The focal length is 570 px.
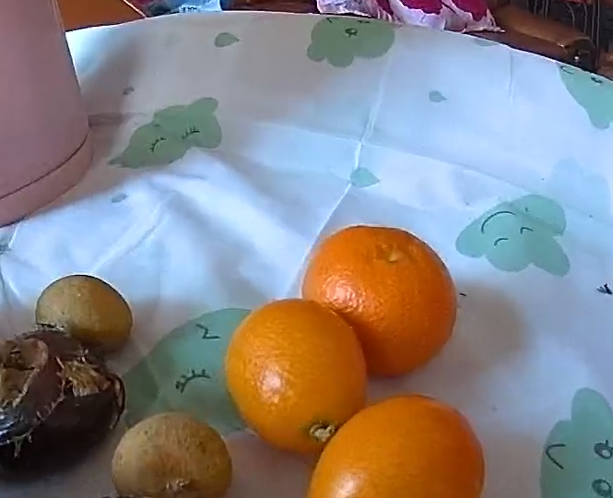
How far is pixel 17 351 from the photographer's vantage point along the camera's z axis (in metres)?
0.128

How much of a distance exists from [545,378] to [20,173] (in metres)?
0.227

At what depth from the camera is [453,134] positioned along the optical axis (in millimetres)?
275

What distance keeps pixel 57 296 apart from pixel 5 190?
0.103 metres

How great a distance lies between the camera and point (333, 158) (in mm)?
276

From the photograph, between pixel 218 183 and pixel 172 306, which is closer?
pixel 172 306

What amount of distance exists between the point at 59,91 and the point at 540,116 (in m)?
0.233

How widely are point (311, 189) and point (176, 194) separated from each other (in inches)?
2.33

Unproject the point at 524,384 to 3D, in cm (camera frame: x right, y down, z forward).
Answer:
(7.3, 3.8, 17.2)

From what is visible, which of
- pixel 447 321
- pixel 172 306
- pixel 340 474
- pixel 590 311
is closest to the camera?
pixel 340 474

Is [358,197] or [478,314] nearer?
[478,314]

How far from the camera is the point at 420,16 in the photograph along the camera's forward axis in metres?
2.371

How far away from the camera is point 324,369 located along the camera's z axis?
13.0cm

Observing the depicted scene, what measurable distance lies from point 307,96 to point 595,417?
20.1 cm

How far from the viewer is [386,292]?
0.155 m

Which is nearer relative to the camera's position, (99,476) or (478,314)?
(99,476)

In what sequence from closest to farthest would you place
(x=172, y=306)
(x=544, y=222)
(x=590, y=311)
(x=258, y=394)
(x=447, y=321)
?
(x=258, y=394) → (x=447, y=321) → (x=172, y=306) → (x=590, y=311) → (x=544, y=222)

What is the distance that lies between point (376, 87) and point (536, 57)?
0.313 ft

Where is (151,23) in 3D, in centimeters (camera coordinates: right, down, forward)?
(-8.5, -14.7, 33.1)

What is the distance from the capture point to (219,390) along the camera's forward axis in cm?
15.5

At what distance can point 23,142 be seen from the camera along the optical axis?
231 mm

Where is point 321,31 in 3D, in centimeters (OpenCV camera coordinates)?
(1.5, -12.3, 30.5)

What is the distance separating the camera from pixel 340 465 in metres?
0.110
